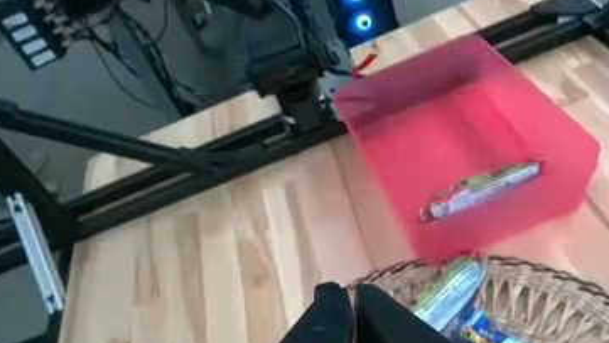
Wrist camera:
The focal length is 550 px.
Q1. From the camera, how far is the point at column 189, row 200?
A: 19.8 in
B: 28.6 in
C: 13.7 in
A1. B

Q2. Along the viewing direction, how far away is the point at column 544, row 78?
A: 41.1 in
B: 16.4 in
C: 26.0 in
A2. C

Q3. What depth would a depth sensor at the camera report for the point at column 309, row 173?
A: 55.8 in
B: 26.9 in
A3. B

